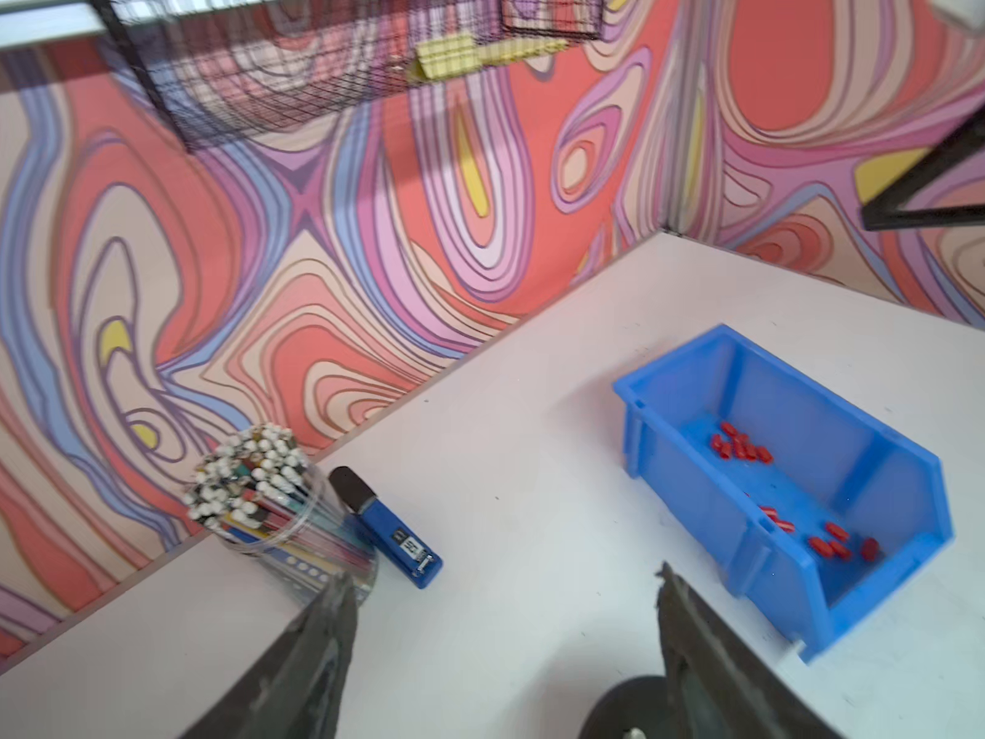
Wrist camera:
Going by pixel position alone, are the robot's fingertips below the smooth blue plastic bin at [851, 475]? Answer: yes
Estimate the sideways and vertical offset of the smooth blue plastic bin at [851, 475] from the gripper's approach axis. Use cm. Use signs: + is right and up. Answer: 32.4, -17.3
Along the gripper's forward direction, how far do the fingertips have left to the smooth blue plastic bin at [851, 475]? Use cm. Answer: 23.6
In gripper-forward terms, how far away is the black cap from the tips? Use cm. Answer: 27.5
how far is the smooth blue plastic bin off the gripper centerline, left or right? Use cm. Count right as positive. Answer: 32.4
